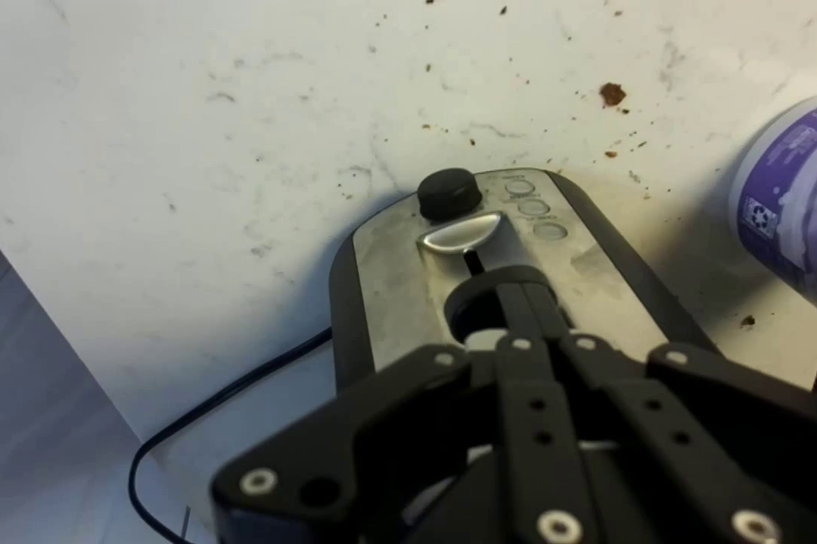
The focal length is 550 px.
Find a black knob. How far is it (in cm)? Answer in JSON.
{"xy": [449, 193], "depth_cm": 24.2}
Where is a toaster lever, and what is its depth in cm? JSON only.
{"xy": [462, 301], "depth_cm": 20.0}
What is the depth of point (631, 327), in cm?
19.0
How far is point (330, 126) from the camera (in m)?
0.265
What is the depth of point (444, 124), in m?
0.275
